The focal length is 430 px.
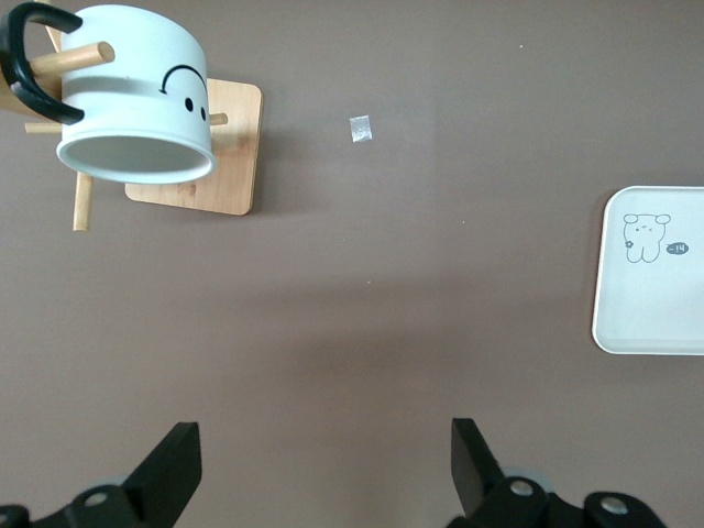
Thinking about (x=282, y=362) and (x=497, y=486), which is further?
(x=282, y=362)

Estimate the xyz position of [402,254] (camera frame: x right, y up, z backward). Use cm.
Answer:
(6.0, 1.8, -55.3)

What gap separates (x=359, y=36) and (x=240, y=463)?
0.590 meters

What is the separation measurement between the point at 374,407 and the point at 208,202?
35.0 cm

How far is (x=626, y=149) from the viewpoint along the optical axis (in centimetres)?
52.8

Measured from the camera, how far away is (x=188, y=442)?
0.459ft

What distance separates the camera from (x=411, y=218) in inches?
21.48

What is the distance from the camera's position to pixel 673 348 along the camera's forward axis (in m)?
0.564

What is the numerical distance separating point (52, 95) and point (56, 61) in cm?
4.0

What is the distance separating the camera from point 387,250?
55.3cm

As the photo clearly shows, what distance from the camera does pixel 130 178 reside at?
0.320m

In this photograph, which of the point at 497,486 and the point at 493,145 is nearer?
the point at 497,486

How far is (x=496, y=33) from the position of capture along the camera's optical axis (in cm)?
51.0

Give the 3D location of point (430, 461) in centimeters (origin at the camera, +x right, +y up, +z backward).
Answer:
(10.6, -27.1, -59.8)

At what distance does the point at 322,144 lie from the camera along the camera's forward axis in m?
0.533

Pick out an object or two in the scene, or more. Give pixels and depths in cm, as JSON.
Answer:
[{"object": "bamboo rack", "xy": [237, 165], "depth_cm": 52.6}, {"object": "cup", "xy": [136, 95], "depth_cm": 25.0}]

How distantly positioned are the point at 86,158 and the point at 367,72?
34.9 centimetres
